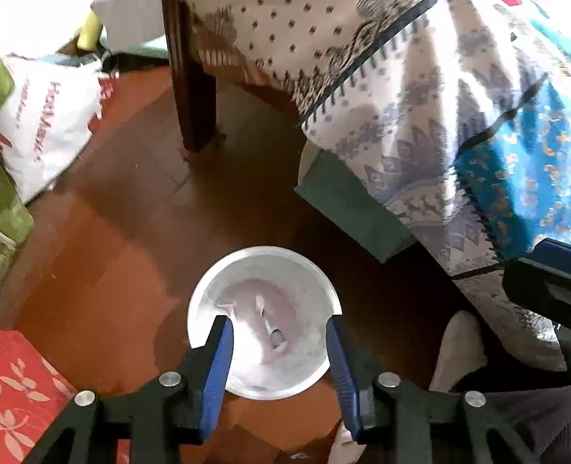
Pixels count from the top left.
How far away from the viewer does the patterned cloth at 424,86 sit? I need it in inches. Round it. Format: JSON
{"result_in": 7}
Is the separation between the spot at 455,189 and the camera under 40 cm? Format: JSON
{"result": true}
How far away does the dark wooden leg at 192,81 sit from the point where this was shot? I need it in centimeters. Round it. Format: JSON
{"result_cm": 38}
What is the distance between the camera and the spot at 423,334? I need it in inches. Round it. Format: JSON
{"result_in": 22}
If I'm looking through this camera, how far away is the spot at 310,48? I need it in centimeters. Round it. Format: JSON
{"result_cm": 19}
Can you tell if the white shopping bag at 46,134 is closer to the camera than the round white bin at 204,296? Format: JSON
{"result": false}
